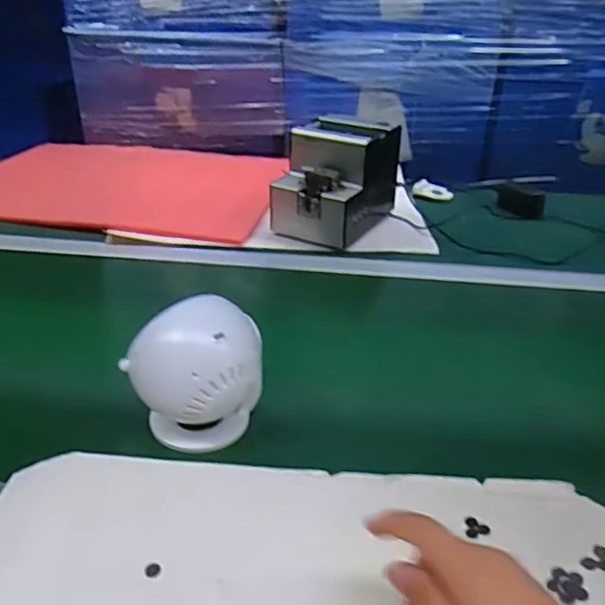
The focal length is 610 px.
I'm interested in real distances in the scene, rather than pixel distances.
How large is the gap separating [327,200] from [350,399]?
0.532 m

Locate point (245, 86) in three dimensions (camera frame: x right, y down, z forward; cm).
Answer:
(-11.2, -42.4, 118.7)

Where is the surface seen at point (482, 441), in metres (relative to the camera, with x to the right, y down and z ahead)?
(0.332, 0.256, 1.115)

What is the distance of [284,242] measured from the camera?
0.884 metres

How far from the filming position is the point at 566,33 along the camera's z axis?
1103 millimetres

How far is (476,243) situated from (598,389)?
318 millimetres

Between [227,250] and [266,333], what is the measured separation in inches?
17.45

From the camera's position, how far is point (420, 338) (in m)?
1.220

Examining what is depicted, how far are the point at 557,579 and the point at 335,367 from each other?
0.856m

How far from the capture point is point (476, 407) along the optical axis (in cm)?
114.5

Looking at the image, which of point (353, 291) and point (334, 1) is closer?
point (334, 1)

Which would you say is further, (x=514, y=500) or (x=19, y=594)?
(x=514, y=500)

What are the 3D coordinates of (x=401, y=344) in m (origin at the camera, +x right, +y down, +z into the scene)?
(0.200, 0.085, 1.232)

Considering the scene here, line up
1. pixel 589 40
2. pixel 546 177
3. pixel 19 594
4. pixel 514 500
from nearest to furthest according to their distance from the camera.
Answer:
pixel 19 594, pixel 514 500, pixel 589 40, pixel 546 177

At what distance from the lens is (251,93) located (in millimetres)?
1192

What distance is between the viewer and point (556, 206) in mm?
983

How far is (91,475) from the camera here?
0.465 metres

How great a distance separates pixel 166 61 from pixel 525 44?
672mm

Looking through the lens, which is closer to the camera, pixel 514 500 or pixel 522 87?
pixel 514 500

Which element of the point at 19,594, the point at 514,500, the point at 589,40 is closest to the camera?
the point at 19,594

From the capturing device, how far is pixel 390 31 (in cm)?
112.7

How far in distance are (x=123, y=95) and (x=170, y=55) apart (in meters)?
0.125

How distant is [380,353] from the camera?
1.246m
